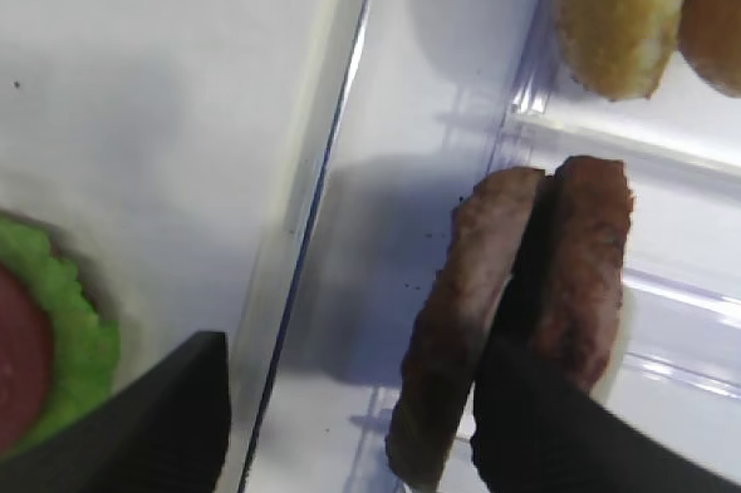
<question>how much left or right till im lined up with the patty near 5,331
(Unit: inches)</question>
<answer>4.9 inches left, more or less.</answer>
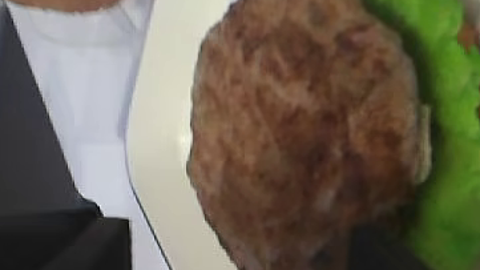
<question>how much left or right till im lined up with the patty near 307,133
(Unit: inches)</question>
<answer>0.6 inches right, more or less.</answer>
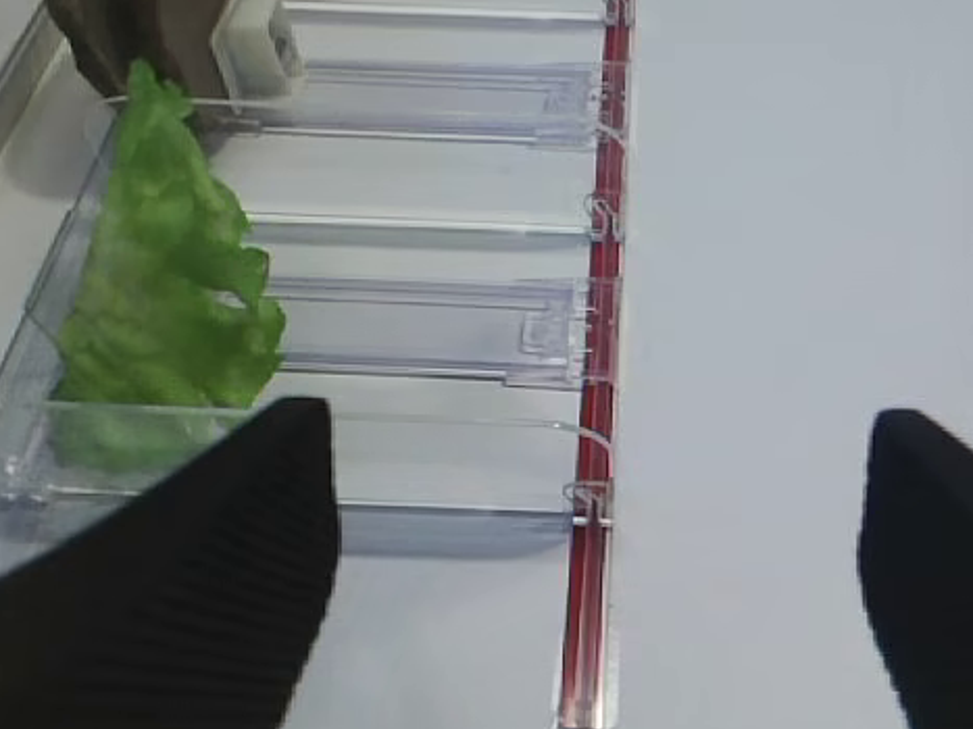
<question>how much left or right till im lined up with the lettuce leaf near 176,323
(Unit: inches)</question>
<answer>4.6 inches left, more or less.</answer>
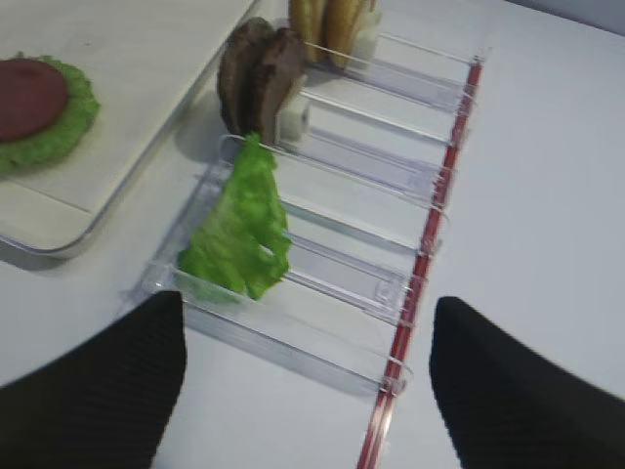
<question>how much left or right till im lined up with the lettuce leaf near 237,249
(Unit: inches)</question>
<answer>1.9 inches left, more or less.</answer>
